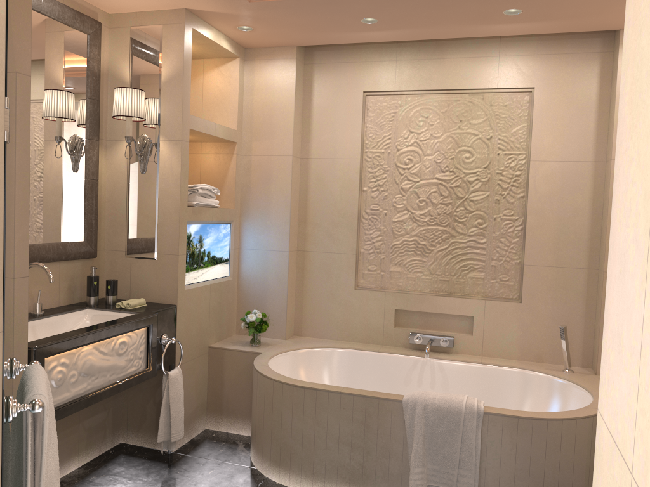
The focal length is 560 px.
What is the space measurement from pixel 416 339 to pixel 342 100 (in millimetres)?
1654

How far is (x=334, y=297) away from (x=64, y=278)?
1695 millimetres

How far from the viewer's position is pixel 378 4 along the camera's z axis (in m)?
2.92

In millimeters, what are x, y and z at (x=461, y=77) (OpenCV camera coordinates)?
(862, -1050, 3546)

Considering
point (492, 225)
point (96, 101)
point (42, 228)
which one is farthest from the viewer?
point (492, 225)

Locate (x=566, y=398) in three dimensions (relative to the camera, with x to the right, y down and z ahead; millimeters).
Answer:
(1336, 859, 3114)

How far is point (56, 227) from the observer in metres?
2.91

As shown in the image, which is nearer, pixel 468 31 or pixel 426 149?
pixel 468 31

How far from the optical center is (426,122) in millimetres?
3647

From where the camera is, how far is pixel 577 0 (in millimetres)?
2754

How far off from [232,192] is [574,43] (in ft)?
7.61

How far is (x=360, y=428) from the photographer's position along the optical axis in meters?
2.73

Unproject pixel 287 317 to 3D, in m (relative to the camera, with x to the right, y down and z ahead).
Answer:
(-0.26, 0.50, 3.81)

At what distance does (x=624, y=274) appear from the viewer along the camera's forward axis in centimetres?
64

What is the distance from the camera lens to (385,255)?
12.3ft

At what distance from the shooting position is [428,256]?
368 centimetres

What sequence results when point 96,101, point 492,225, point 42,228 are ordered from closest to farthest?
1. point 42,228
2. point 96,101
3. point 492,225

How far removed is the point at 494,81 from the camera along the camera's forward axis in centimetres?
349

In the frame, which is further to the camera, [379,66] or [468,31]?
[379,66]

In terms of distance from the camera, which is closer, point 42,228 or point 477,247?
point 42,228

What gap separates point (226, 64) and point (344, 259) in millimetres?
1534

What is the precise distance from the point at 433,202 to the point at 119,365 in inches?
83.5

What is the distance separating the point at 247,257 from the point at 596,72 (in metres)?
2.47
